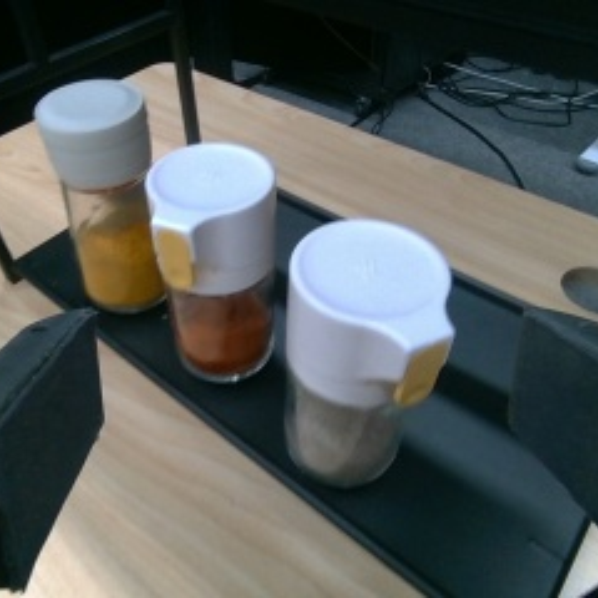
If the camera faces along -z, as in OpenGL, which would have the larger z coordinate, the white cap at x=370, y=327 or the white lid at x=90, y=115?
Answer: The white cap
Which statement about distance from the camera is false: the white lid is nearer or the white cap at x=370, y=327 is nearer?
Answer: The white lid is nearer
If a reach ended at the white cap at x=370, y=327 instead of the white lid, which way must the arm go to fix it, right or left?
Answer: Left
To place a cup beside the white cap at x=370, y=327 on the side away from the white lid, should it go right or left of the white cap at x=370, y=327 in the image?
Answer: Right
